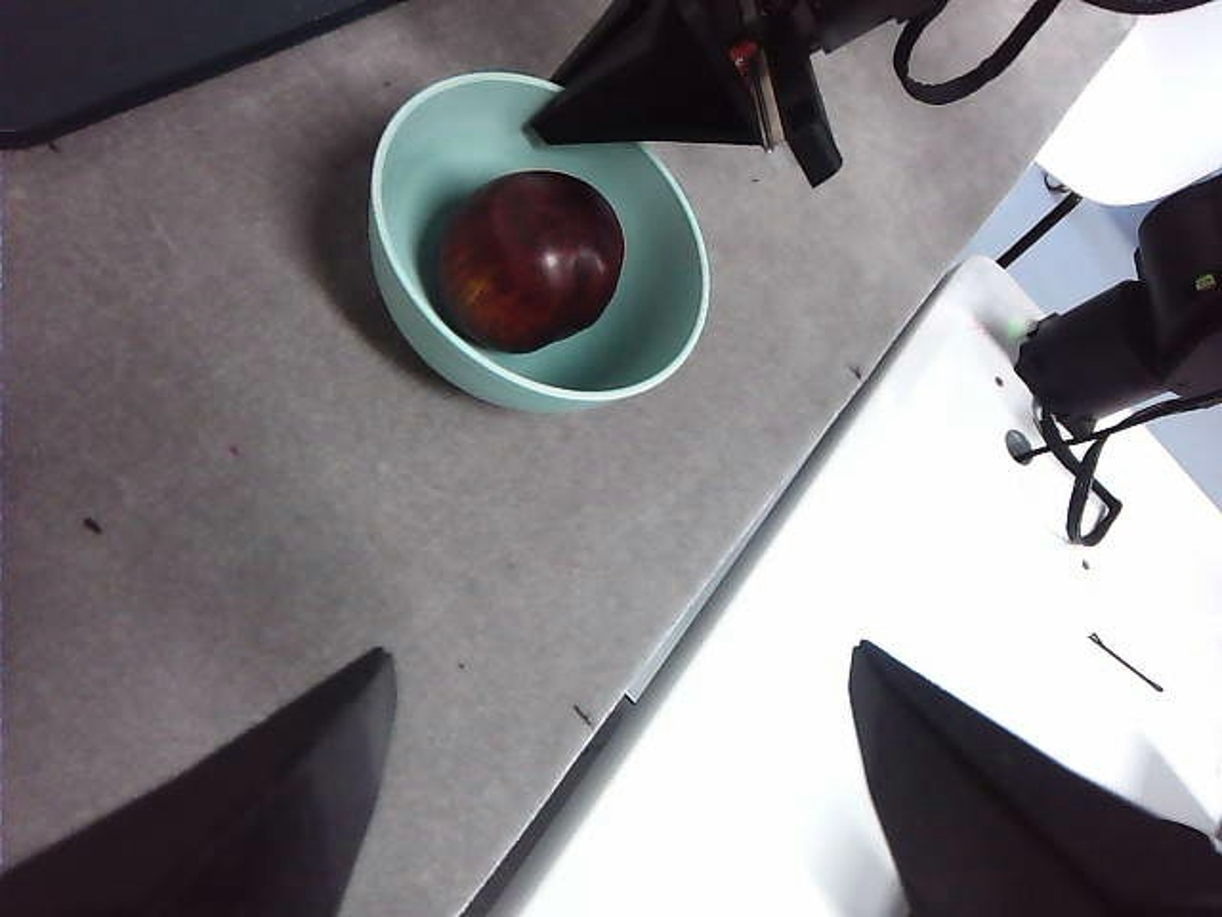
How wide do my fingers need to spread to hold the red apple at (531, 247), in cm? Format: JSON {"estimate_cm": 6.0}
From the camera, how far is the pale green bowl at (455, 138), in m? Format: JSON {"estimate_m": 0.302}
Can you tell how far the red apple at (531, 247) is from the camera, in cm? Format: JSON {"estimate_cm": 27.7}
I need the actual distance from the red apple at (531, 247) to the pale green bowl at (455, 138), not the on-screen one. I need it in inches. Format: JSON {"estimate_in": 2.3}
